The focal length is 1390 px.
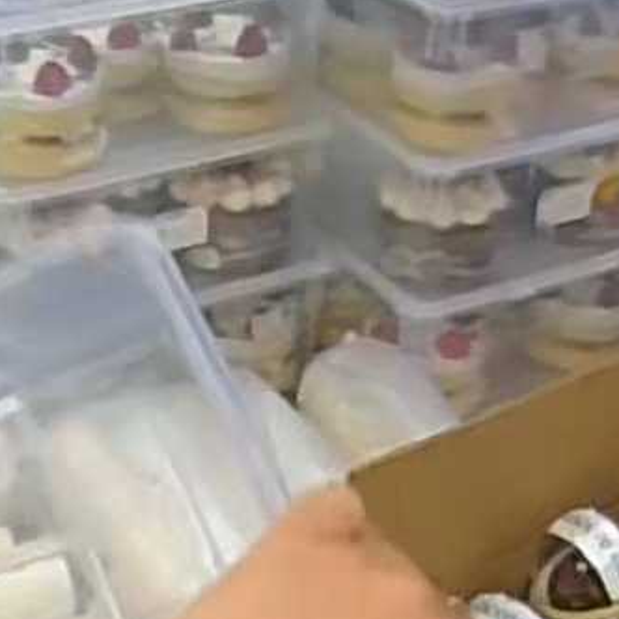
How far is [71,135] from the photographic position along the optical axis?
97.9cm

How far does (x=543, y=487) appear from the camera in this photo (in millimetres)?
897

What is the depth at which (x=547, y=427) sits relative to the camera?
0.894 metres

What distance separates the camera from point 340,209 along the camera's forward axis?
1.133m

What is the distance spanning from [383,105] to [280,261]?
16.7 centimetres

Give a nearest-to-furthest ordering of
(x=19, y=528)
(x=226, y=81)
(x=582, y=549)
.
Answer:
(x=582, y=549) < (x=19, y=528) < (x=226, y=81)

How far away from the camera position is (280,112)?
1.098 meters

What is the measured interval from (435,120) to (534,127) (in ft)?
0.348

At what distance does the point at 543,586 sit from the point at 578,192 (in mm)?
338

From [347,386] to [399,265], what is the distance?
10.5 centimetres

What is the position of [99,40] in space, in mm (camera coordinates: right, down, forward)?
(-159, -204, 1035)

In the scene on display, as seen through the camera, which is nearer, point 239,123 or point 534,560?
point 534,560

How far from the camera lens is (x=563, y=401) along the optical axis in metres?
0.897

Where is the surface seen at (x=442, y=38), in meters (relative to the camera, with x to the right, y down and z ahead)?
(0.095, -0.192, 0.979)

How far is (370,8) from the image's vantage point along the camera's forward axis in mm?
1066

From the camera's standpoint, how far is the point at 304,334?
1175mm

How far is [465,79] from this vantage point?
1009mm

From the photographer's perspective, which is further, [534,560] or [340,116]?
[340,116]

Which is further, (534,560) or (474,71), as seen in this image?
(474,71)

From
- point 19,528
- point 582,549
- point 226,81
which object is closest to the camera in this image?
point 582,549

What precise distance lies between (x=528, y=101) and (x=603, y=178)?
12.0 cm

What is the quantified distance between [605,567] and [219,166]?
44.6 cm

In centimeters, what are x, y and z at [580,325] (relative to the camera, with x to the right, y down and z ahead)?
(23.1, 1.2, 121.0)
